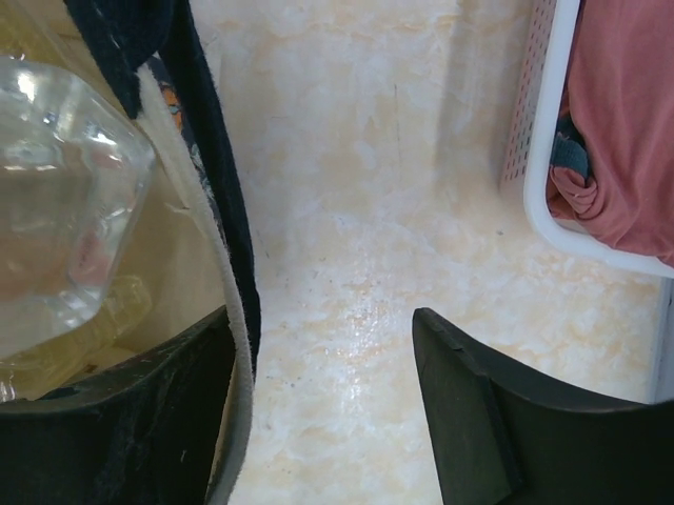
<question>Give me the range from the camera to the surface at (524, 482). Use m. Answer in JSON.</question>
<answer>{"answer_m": 0.066}</answer>
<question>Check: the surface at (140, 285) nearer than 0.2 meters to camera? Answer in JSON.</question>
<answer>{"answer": false}</answer>
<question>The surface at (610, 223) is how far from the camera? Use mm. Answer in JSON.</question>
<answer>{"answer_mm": 244}</answer>
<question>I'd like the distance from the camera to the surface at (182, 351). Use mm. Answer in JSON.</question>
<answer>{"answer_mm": 98}</answer>
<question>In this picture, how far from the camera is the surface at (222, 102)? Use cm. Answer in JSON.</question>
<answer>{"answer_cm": 31.7}</answer>
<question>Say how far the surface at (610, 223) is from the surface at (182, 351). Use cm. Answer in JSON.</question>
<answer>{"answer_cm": 25.1}</answer>
